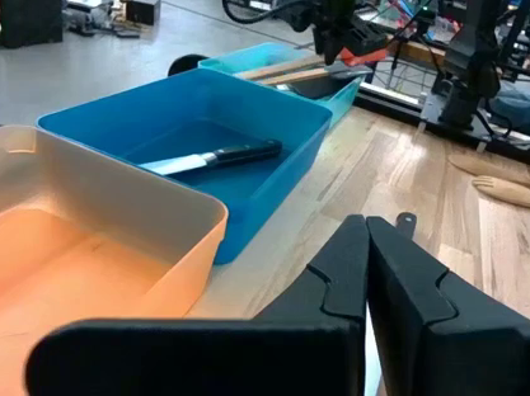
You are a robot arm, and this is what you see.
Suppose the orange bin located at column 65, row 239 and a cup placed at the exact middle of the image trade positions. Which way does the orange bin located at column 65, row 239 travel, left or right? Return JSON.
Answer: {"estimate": "right"}
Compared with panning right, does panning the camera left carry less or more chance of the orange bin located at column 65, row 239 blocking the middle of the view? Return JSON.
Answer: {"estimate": "more"}
